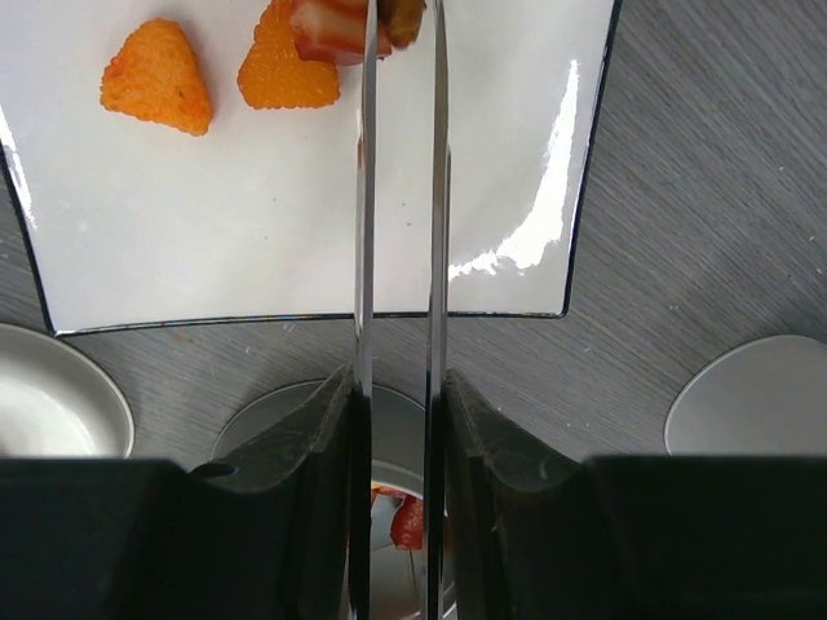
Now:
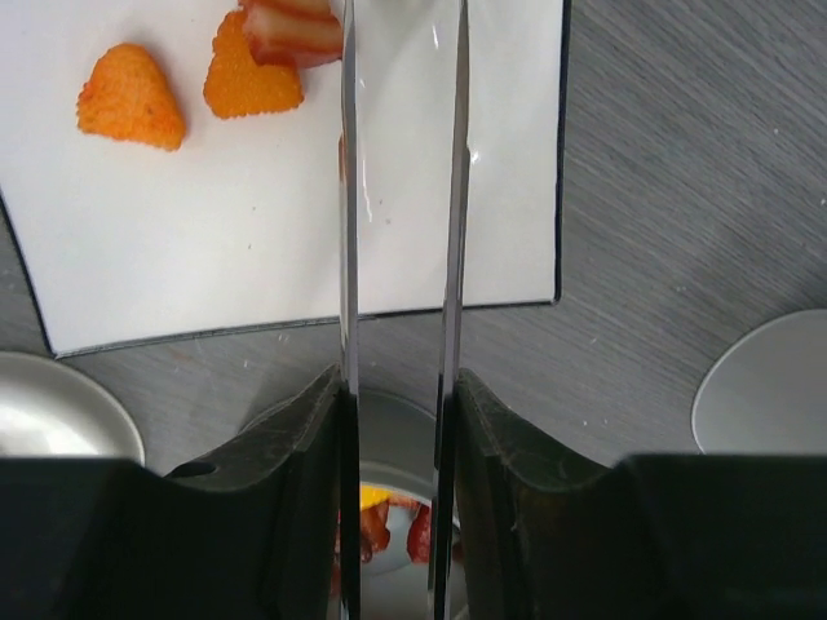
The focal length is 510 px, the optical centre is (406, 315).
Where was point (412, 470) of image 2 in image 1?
[406, 466]
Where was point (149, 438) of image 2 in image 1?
[140, 417]
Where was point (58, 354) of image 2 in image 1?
[58, 331]
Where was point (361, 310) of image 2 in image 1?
[374, 311]
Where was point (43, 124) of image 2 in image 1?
[59, 94]
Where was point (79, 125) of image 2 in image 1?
[102, 101]
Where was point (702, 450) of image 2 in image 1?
[669, 453]
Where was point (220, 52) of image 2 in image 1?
[261, 40]
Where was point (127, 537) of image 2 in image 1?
on the gripper
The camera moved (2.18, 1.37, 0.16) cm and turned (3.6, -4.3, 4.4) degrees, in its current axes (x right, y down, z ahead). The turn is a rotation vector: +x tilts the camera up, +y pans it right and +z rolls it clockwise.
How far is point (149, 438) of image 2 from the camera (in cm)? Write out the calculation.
Same point in image 1: (140, 417)
Lens distortion: small
Without the rotation = (140, 417) rotated by (-3.6, 4.3, -4.4) degrees = (193, 465)
Shift in x = 193 - 149 = 44 px
Pixels from centre = 193 - 406 = -213 px
Depth = (focal length * move right - pixels from centre * move ahead) / shift = (510 * 2.18 - (-213) * 0.16) / 44 = (1111.8 - (-34.08)) / 44 = 1145.88 / 44 = 26.0 cm
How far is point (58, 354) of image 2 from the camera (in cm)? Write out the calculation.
Same point in image 1: (58, 331)
Lens distortion: small
Without the rotation = (58, 331) rotated by (-3.6, 4.3, -4.4) degrees = (113, 386)
Shift in x = 113 - 58 = 55 px
Pixels from centre = 113 - 406 = -293 px
Depth = (focal length * move right - pixels from centre * move ahead) / shift = (510 * 2.18 - (-293) * 0.16) / 55 = (1111.8 - (-46.88)) / 55 = 1158.68 / 55 = 21.1 cm
